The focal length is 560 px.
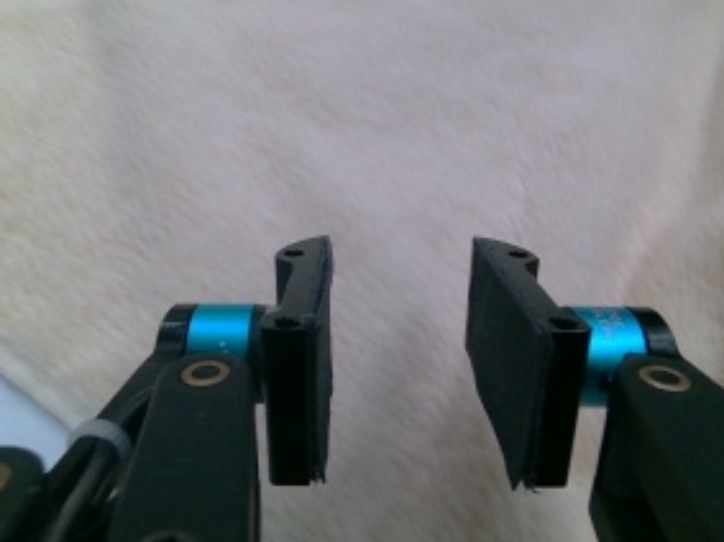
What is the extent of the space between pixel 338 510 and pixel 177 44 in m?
0.16

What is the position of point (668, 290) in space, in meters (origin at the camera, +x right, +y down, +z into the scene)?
(0.084, 0.005, 0.153)

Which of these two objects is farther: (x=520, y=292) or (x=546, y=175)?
(x=546, y=175)

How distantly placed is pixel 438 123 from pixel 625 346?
0.12 m

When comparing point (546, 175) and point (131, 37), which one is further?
point (131, 37)

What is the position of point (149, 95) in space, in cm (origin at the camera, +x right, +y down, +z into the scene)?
(-7.1, -5.8, 18.1)

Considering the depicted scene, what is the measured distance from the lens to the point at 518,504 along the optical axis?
0.12 meters

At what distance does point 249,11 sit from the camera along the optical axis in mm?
206

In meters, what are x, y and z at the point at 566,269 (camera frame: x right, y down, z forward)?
(0.057, 0.000, 0.155)

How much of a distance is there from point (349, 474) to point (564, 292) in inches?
2.94

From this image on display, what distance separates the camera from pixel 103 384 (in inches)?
5.21

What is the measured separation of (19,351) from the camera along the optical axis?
13.5 cm

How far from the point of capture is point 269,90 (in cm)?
18.5

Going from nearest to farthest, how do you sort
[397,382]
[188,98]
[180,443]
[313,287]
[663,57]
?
[180,443] → [313,287] → [397,382] → [188,98] → [663,57]

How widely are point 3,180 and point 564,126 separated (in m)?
0.18

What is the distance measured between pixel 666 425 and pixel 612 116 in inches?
5.92

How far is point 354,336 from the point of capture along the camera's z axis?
5.60 inches

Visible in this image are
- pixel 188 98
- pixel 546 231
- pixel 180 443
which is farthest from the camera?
pixel 188 98

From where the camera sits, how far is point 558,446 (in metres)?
0.08

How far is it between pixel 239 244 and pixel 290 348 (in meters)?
0.09

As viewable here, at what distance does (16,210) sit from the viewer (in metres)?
0.16

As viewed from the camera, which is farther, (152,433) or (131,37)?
(131,37)

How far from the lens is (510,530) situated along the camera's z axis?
0.12 metres
